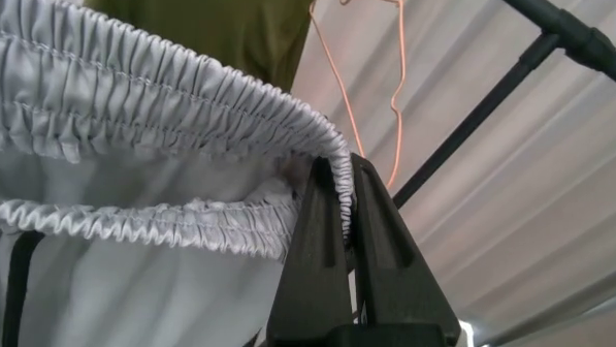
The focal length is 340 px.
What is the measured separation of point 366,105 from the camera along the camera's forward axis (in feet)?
3.854

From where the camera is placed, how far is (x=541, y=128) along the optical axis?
1.068m

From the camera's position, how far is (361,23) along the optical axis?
3.447 feet

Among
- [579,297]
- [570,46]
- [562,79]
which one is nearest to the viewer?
[570,46]

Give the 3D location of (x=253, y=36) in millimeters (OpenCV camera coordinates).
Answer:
(-87, -217, 532)

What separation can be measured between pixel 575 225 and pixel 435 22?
0.912m

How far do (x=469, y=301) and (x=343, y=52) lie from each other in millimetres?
1264

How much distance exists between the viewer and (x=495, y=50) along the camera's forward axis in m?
0.996

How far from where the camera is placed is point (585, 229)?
121.1 cm

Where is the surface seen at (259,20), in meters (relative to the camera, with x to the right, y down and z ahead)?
(-0.076, -0.240, 0.525)

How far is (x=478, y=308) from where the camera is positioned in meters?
1.555

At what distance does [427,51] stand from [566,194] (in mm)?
719

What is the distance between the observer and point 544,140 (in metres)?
1.087

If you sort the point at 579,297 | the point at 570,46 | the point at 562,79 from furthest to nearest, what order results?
1. the point at 579,297
2. the point at 562,79
3. the point at 570,46

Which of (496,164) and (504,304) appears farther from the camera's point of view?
(504,304)

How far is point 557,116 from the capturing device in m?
1.037

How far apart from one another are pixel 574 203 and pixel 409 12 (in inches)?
35.28

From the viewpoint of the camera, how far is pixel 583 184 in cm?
112.7

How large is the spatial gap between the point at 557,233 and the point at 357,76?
3.169 feet

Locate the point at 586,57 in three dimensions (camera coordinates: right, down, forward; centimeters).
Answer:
(33.8, -14.1, 39.7)

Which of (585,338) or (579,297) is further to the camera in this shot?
(579,297)

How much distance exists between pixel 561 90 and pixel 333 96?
70.8 centimetres

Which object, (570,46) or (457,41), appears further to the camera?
(457,41)
